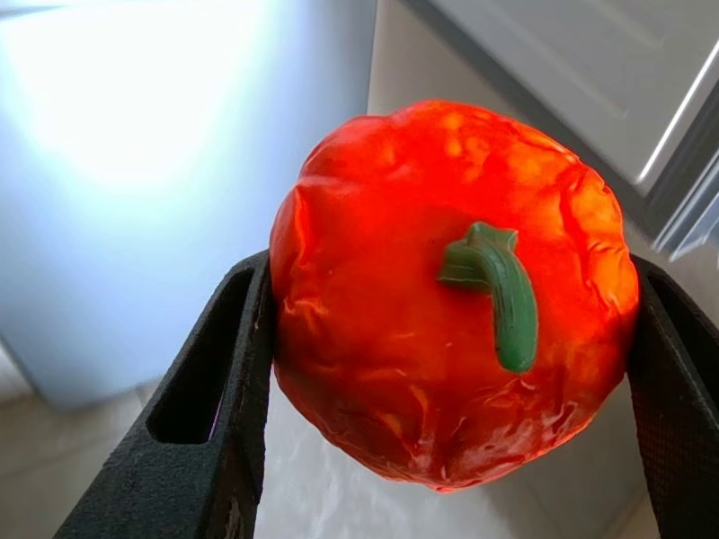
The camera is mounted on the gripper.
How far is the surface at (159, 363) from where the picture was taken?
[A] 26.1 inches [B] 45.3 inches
B
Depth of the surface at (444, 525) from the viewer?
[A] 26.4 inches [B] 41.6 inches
B
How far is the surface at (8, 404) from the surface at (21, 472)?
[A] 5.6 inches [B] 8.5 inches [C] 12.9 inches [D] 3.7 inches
A
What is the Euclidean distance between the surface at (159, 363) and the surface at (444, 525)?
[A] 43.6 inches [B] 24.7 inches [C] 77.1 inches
B
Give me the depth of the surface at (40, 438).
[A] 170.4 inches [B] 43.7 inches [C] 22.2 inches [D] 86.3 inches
B
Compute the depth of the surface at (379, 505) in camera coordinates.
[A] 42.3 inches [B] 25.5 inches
A
